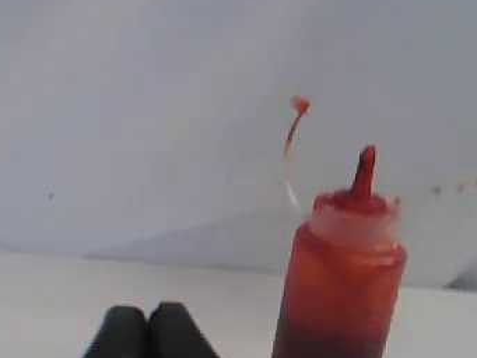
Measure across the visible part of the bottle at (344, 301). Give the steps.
Actual size: about 6.7 cm
Edge pixels: (285, 287), (392, 313)
Apparent size = sqrt((392 - 285)^2 + (313 - 287)^2) = 110 px
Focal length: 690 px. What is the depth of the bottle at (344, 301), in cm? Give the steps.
Distance = focal length * actual size / apparent size = 690 * 6.7 / 110 = 42.0 cm
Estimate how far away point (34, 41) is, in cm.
60.7
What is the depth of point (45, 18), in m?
0.599
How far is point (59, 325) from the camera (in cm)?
57.6
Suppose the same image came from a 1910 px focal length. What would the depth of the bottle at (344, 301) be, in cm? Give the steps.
Distance = focal length * actual size / apparent size = 1910 * 6.7 / 110 = 116.3 cm
